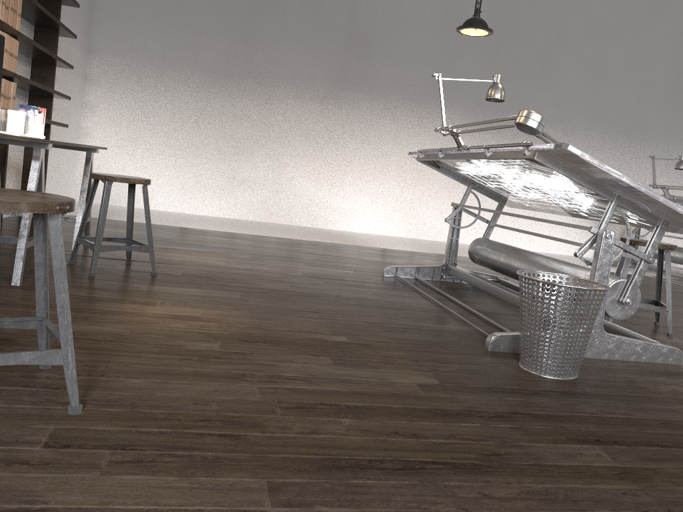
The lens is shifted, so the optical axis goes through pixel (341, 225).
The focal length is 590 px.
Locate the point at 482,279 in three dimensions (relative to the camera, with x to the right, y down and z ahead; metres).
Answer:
(0.89, 0.34, 3.72)

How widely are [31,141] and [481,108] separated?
625cm

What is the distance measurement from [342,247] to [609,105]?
4.75 meters

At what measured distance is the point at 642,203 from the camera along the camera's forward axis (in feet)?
8.56

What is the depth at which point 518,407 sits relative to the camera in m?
1.91

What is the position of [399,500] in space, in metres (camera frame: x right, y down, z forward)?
(0.12, 0.58, 1.25)

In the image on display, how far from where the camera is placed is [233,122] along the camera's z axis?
7155 mm

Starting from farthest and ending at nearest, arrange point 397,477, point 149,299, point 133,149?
point 133,149 → point 149,299 → point 397,477

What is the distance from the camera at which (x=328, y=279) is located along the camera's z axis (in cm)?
384

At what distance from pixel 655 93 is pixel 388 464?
8383 mm

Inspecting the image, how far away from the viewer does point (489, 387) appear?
2.07 metres

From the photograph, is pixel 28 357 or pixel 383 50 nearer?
pixel 28 357

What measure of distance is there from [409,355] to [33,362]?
138cm

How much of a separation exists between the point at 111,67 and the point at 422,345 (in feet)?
18.9

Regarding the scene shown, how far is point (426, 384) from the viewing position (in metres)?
2.02

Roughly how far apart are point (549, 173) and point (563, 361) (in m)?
1.01

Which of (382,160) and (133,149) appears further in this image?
(382,160)

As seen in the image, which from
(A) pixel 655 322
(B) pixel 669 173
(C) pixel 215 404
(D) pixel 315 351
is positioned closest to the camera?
(C) pixel 215 404

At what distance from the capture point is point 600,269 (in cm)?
261

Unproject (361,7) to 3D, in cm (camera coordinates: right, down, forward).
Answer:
(25, -269, 731)

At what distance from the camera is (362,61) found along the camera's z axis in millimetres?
7378

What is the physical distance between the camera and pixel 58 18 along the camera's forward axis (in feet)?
16.3

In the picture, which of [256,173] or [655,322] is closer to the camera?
[655,322]
